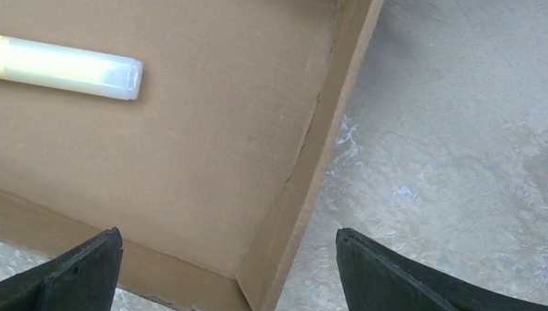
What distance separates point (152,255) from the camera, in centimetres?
around 21.4 cm

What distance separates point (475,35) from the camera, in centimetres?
around 25.1 cm

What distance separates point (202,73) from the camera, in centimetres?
around 23.2 cm

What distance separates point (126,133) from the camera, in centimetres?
around 22.5 cm

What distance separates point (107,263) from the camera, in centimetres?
around 12.6 cm

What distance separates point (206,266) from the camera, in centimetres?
around 22.5 cm

